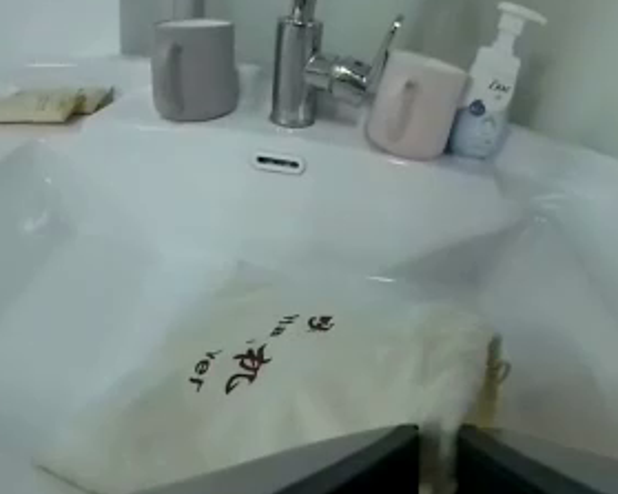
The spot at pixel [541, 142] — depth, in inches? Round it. around 14in
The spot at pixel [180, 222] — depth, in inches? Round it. around 15in
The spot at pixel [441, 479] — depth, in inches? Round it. around 4in
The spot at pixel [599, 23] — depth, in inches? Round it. around 13in
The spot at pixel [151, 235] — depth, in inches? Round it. around 16in
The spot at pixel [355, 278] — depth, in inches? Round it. around 15in
